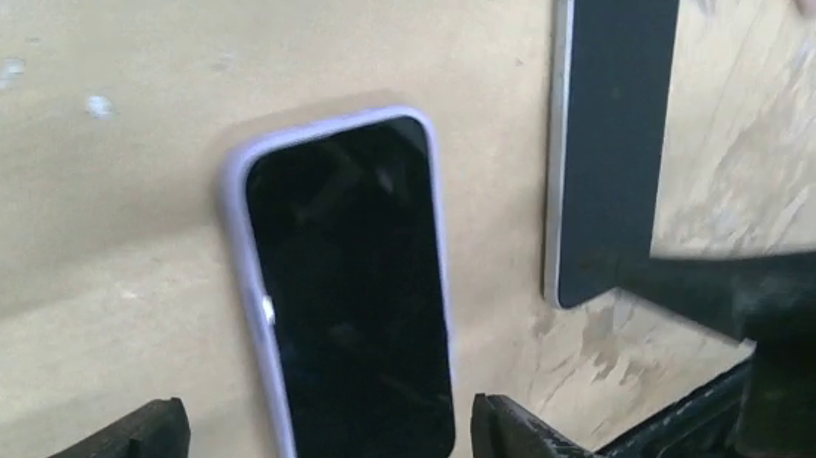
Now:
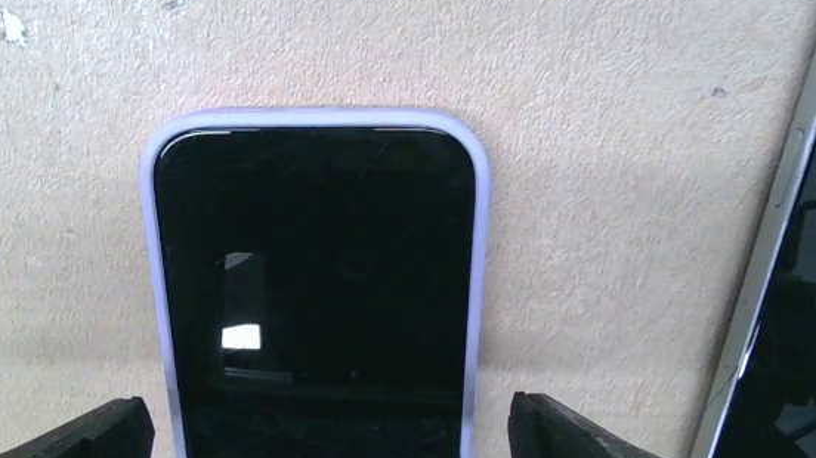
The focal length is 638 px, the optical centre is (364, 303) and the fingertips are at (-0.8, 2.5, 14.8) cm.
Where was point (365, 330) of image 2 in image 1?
[384, 262]
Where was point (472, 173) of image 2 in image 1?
[427, 139]
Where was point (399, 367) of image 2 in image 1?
[406, 281]
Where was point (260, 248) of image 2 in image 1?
[315, 227]
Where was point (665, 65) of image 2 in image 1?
[492, 49]
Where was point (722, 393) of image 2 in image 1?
[552, 248]
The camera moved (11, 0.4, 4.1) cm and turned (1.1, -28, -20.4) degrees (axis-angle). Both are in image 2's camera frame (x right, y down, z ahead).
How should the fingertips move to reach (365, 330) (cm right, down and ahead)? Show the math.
In image 1: (384, 262)
Lens distortion: small
Corrected for the turn = (384, 262) rotated by (-1.1, 28, 20.4) degrees = (735, 342)
Parallax in x = 735 - 365 = 370 px
Pixels from centre = 735 - 364 = 371 px
Depth = (focal length · move right - pixels from centre · move ahead) / parallax = (638 · 11 - 371 · 4.1) / 370 = (7018 - 1521.1) / 370 = 5496.9 / 370 = 14.9 cm
Right of the camera = (x - centre x) · depth / focal length = (365 - 364) · 14.9 / 638 = 0.0 cm
Down from the camera = (y - centre y) · depth / focal length = (330 - 303) · 14.9 / 638 = 0.6 cm
Offset = (right, down, depth) - fingertips = (0.0, 0.6, 14.9) - (-0.8, 2.5, 14.8) = (0.8, -1.9, 0.1) cm
Between the fingers? maybe
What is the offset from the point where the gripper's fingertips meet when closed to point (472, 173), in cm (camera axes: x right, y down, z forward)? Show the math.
In image 1: (427, 139)
Lens distortion: small
Corrected for the turn = (427, 139) rotated by (-1.1, 28, 20.4) degrees = (849, 221)
Parallax in x = 849 - 472 = 377 px
Pixels from centre = 849 - 364 = 485 px
Depth = (focal length · move right - pixels from centre · move ahead) / parallax = (638 · 11 - 485 · 4.1) / 377 = (7018 - 1988.5) / 377 = 5029.5 / 377 = 13.3 cm
Right of the camera = (x - centre x) · depth / focal length = (472 - 364) · 13.3 / 638 = 2.3 cm
Down from the camera = (y - centre y) · depth / focal length = (173 - 303) · 13.3 / 638 = -2.7 cm
Offset = (right, down, depth) - fingertips = (2.3, -2.7, 13.3) - (-0.8, 2.5, 14.8) = (3.1, -5.2, -1.5) cm
Between the fingers? no
